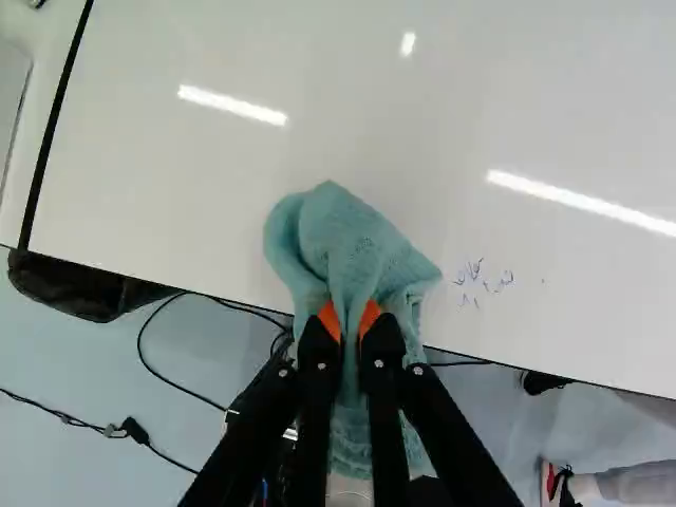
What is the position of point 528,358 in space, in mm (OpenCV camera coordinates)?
(182, 96, 250)

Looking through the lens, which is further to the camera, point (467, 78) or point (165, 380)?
point (165, 380)

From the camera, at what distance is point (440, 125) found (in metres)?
0.244

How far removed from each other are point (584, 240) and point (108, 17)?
527mm

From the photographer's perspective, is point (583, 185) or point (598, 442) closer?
point (583, 185)

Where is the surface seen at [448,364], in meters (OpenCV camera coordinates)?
(0.405, 0.408, 1.007)

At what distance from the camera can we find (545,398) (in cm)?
100.5

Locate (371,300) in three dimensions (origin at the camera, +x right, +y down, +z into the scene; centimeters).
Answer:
(1.6, 2.5, 16.9)

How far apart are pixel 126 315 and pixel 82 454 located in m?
0.657

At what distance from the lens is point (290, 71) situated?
242 millimetres

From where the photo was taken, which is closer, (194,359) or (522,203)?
(522,203)

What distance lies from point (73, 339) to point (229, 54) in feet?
4.519

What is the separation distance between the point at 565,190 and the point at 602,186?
4.0cm

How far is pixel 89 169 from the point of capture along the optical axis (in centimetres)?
23.9

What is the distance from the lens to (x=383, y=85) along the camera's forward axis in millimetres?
243

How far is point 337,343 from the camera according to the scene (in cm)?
13.6

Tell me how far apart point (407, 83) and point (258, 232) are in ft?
0.671

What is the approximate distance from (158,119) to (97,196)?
3.77 inches

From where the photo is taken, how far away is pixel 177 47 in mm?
240

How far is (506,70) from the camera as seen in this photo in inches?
9.55

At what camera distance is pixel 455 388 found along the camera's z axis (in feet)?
3.320
